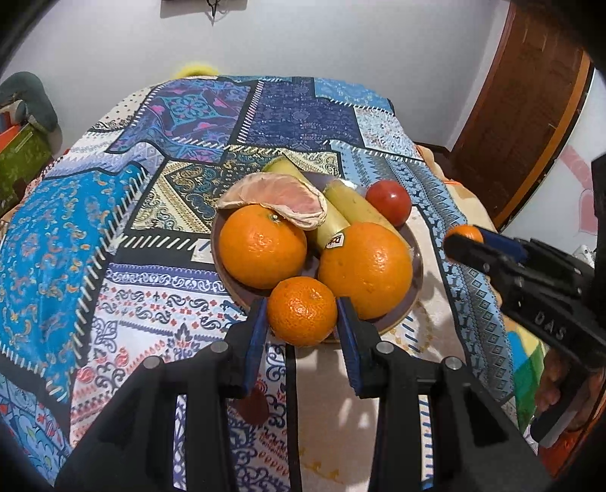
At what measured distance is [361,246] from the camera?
5.50 inches

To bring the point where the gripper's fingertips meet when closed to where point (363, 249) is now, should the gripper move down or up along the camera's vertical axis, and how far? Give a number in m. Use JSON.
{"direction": "up", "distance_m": 0.032}

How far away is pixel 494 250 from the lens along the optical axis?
107mm

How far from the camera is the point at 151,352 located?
0.418 ft

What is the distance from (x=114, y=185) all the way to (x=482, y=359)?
0.425 m

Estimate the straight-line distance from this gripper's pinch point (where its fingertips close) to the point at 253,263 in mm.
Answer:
40

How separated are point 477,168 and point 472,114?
0.485m

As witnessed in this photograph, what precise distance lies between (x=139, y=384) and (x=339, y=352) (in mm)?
135

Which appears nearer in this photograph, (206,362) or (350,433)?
(206,362)

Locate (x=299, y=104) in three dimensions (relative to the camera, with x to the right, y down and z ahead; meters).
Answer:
(-0.008, -0.271, 0.396)

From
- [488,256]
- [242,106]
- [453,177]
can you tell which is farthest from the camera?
[453,177]

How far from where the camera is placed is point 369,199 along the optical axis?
21.8cm

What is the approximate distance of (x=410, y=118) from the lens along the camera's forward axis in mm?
1452

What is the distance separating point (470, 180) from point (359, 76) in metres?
1.327

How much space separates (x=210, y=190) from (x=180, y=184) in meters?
0.039

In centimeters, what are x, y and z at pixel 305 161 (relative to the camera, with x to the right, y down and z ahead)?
(0.3, -11.4, 30.9)

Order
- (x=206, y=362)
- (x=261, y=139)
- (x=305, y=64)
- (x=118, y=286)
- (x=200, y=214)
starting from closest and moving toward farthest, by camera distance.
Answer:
1. (x=206, y=362)
2. (x=118, y=286)
3. (x=200, y=214)
4. (x=261, y=139)
5. (x=305, y=64)

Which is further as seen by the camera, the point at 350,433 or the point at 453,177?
the point at 453,177

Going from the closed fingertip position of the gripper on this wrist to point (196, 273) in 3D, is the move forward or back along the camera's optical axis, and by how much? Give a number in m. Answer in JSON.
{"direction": "forward", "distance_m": 0.037}

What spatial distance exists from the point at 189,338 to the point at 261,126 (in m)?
0.329

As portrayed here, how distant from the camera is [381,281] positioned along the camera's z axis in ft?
0.439

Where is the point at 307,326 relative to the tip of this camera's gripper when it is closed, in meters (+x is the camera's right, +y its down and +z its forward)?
(0.002, 0.003, -0.027)

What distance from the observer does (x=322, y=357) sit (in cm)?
15.1

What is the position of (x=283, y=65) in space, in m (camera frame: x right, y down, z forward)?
(-0.105, -0.924, 0.947)

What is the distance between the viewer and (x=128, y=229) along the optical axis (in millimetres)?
181

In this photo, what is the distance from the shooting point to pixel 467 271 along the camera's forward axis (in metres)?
0.225

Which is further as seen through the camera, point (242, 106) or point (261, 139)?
point (242, 106)
